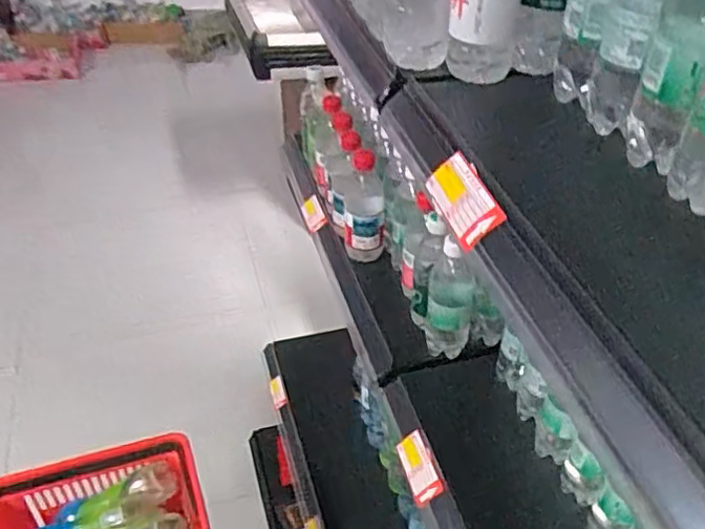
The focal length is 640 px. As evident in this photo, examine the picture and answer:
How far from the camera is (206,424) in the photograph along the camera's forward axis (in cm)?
226.7

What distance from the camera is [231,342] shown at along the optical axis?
230.5cm

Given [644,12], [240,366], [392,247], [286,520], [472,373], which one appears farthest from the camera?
[240,366]

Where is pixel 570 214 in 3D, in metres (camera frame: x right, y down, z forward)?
(0.194, -0.045, 0.560)

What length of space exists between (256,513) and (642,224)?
5.619ft

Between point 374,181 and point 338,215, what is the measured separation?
99 mm

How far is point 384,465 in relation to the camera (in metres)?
1.322

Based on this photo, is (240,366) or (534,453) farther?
(240,366)

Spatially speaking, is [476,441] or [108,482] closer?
[476,441]

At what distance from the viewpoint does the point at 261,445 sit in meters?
1.887

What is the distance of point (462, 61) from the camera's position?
0.626 meters

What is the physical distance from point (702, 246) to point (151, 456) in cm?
95.3

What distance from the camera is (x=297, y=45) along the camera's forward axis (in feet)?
7.713

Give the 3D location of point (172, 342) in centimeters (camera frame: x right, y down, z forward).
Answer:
(-64.6, 29.2, 244.6)

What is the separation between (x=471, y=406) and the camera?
820 mm

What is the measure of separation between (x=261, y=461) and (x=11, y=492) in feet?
2.873

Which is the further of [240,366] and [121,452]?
[240,366]

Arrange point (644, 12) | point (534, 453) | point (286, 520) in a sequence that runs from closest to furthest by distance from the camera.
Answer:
point (644, 12)
point (534, 453)
point (286, 520)

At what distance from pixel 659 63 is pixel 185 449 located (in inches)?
38.28

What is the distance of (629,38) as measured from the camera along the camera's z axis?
49.0 cm

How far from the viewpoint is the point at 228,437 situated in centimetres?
219.0

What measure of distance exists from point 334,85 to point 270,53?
1396 mm

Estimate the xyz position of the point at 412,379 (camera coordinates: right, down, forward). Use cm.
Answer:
(8.2, 15.7, 86.3)
